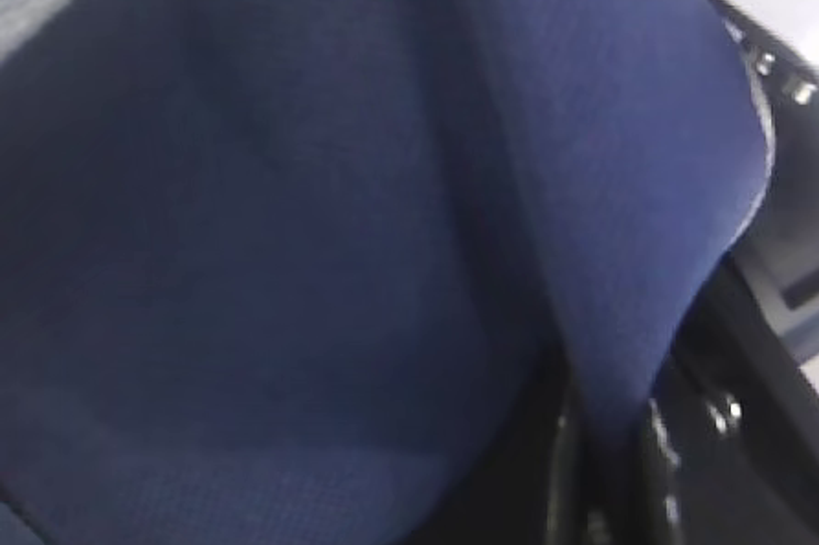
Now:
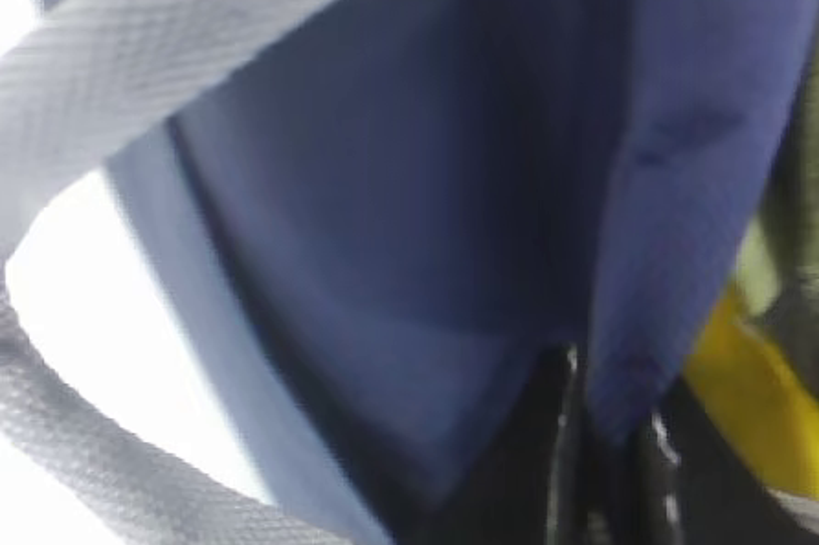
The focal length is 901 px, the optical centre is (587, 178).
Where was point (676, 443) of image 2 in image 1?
on the gripper
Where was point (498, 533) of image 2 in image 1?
on the gripper
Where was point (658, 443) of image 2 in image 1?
on the gripper
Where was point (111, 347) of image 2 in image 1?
out of view
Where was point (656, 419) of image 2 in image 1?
on the gripper
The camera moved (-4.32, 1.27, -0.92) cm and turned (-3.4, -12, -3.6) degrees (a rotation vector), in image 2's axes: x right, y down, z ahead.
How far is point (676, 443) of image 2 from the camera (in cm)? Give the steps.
Same point in image 1: it moves with the camera, so can't triangulate
Estimated depth ≈ 9.2 cm
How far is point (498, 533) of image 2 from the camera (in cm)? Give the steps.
Same point in image 1: it moves with the camera, so can't triangulate
Estimated depth ≈ 7.6 cm
